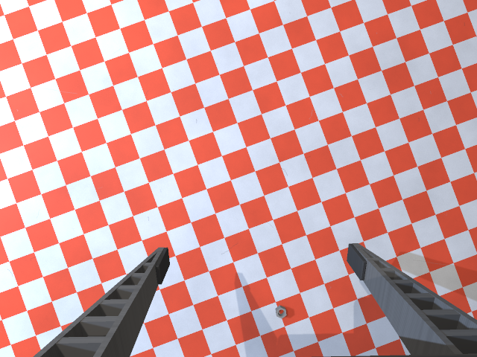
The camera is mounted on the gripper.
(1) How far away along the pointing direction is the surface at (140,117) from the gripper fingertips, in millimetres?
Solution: Depth-wise, along the approach, the surface at (140,117) lies in front of the fingers by 129 mm.
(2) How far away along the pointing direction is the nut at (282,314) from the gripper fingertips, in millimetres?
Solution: Depth-wise, along the approach, the nut at (282,314) lies in front of the fingers by 69 mm.
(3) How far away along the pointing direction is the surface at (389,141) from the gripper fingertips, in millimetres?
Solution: Depth-wise, along the approach, the surface at (389,141) lies in front of the fingers by 123 mm.
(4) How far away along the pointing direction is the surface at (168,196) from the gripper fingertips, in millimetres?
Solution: Depth-wise, along the approach, the surface at (168,196) lies in front of the fingers by 105 mm.
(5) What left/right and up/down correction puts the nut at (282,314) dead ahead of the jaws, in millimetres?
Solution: Lining up the fingers on the nut at (282,314) means moving them 32 mm to the right and 115 mm down.
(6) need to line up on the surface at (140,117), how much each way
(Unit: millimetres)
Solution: In the plane normal to the approach direction, the tool must move to align with the surface at (140,117) by 110 mm to the left and 73 mm up.
